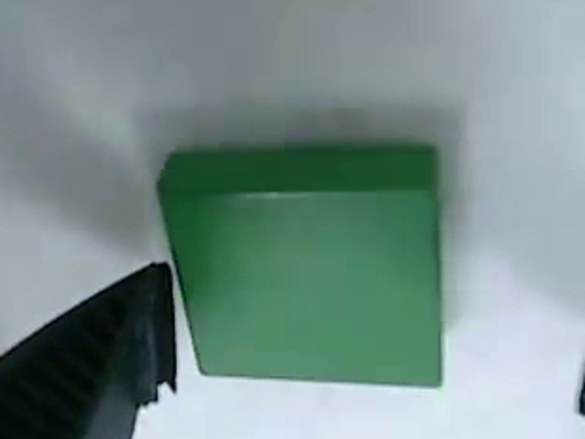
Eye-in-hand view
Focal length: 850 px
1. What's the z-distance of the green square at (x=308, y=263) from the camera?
11.3 cm
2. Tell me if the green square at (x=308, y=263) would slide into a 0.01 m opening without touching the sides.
no
